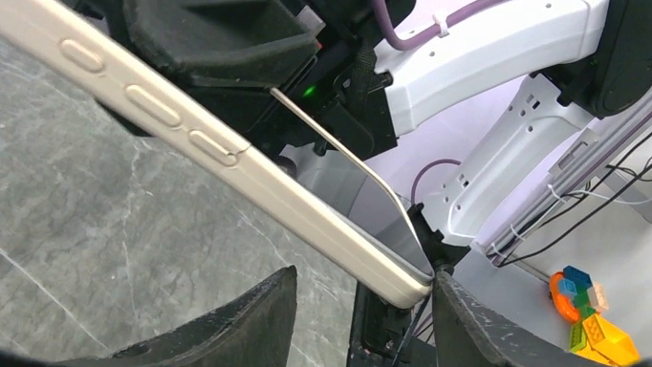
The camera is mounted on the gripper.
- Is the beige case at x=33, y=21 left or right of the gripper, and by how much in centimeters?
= left by 5.6
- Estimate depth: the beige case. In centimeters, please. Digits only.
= 7.4
